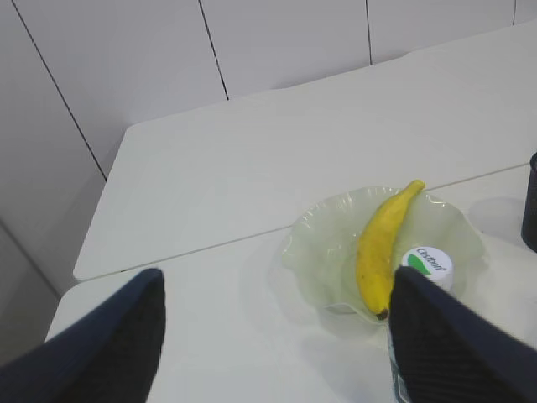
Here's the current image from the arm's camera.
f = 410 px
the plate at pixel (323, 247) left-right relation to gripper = Right.
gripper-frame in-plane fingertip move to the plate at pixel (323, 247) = Right 3 inches, down 8 inches.
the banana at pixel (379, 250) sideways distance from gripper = Right 5 inches.
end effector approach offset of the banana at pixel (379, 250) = 12 inches.
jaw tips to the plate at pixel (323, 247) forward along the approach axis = 15 inches.
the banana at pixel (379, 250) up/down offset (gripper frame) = Down 6 inches.
